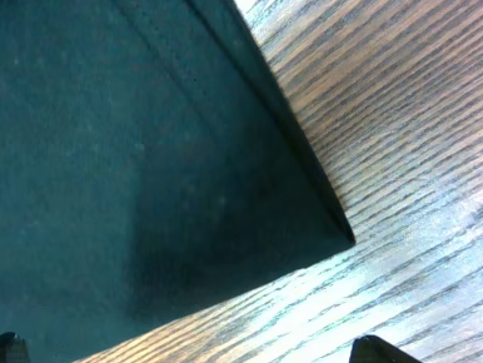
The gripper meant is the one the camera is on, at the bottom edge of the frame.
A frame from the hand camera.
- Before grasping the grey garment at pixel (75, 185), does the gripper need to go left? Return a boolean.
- True
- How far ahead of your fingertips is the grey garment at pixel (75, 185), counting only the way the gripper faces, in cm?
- Roughly 7.3 centimeters.
